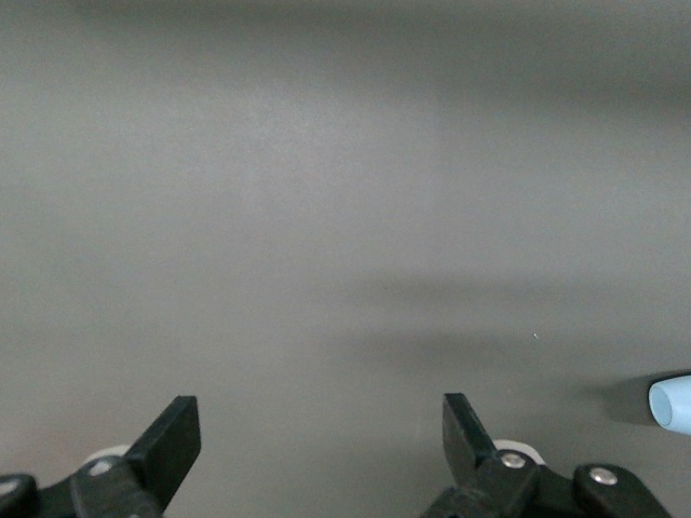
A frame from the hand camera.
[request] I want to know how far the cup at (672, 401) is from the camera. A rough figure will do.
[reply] 47 centimeters.
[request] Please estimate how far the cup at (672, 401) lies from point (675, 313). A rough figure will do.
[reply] 10 centimeters.
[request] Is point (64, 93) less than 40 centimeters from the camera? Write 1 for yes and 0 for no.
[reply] 0
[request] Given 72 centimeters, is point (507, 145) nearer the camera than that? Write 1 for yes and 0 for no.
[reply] 1
